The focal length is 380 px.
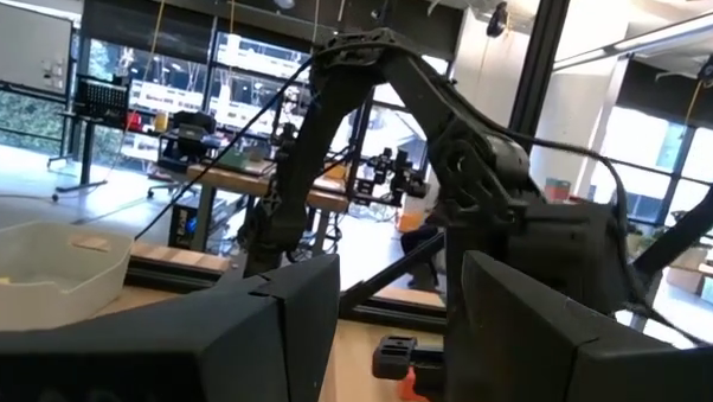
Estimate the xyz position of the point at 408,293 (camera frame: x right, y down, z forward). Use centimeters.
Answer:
(10.3, 18.3, 75.9)

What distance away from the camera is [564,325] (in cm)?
6.2

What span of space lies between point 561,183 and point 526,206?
387.0 centimetres

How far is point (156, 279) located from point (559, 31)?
0.728 m

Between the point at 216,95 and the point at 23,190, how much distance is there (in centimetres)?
181.6

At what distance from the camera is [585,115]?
12.612 feet

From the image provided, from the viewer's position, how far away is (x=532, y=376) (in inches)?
2.65

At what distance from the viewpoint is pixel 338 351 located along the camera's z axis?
52.8 centimetres

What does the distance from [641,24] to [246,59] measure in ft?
11.692

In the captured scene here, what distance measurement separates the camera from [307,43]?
13.163 feet

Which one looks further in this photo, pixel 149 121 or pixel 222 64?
pixel 222 64

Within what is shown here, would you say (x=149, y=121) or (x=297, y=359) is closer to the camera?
(x=297, y=359)

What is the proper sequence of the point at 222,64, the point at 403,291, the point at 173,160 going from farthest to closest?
the point at 222,64
the point at 173,160
the point at 403,291

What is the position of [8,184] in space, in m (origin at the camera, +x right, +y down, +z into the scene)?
(-2.927, -0.140, 3.266)

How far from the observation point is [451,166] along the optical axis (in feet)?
1.050

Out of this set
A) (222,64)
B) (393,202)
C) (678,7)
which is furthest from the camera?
(222,64)

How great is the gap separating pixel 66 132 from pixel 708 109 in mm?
6978

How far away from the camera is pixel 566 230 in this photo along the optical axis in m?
0.255

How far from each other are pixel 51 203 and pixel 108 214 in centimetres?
45.9

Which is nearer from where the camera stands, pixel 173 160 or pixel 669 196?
pixel 173 160

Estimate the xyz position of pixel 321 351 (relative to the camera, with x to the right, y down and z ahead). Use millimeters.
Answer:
(-8, 33, 83)

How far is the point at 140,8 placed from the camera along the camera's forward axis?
3825 millimetres

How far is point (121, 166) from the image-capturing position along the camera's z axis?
3.936 m
